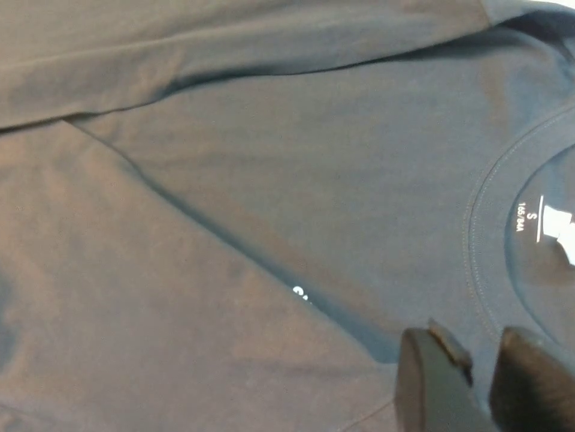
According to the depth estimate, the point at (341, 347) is 0.329 metres from the camera.
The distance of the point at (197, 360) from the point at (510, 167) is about 0.237 metres.
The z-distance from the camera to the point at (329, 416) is 0.317 metres.
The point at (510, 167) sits 0.364 metres from the camera.
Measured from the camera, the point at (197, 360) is 0.327 metres away.
